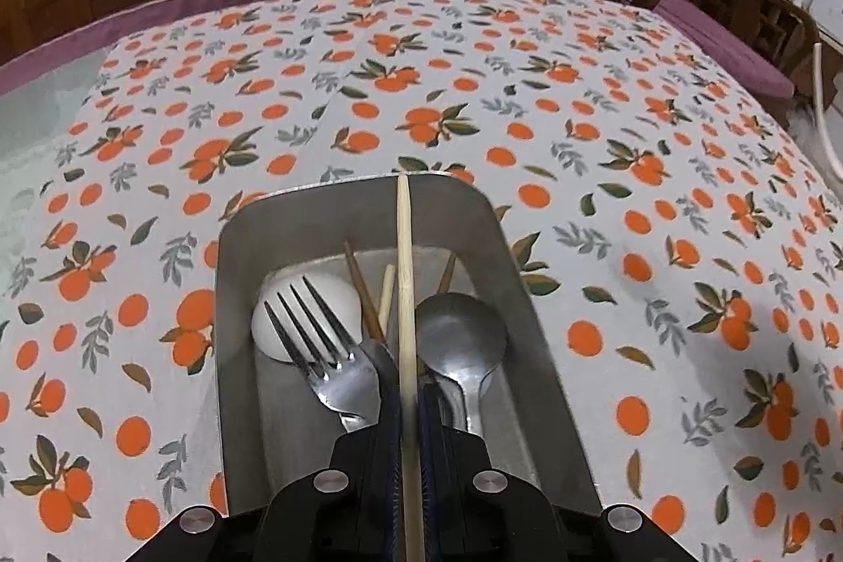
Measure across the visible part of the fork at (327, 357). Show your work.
Real span ≈ 2.6 cm
Edges: (303, 375), (352, 340)
Span in pixels = √((352 − 303)² + (375 − 340)²) = 60 px
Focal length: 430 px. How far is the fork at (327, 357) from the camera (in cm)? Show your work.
Depth = focal length × real span / span in pixels = 430 × 2.6 / 60 = 18.6 cm
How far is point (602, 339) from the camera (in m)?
0.22
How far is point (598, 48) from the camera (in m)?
0.41
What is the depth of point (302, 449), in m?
0.18
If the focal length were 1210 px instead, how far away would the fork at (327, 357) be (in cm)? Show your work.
Depth = focal length × real span / span in pixels = 1210 × 2.6 / 60 = 52.4 cm
